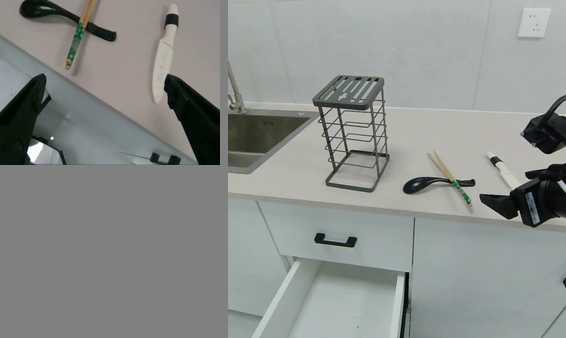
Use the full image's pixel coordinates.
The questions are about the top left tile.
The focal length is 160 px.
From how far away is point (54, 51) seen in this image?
225 mm

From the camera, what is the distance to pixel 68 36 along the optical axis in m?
0.24

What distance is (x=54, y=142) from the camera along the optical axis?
857 millimetres

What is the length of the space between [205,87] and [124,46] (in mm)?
145

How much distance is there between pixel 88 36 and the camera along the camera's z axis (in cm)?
24.7

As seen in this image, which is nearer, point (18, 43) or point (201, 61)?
point (18, 43)

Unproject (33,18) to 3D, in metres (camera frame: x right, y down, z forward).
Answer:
(-0.123, -0.103, 0.238)

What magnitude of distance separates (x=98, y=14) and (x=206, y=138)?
24.8 centimetres

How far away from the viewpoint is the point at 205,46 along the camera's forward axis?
0.978 ft

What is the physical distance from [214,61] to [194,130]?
0.811 feet

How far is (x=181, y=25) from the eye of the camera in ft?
0.99

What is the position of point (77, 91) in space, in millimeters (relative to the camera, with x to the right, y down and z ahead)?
(-49, 13, 233)

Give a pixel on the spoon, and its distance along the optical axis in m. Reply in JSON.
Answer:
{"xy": [46, 9], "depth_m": 0.229}

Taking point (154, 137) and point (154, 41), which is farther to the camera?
point (154, 41)

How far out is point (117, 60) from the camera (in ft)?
0.80

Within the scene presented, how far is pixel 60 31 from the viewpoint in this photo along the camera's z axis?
23.9 centimetres

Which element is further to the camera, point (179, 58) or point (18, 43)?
point (179, 58)

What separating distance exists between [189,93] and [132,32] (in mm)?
192
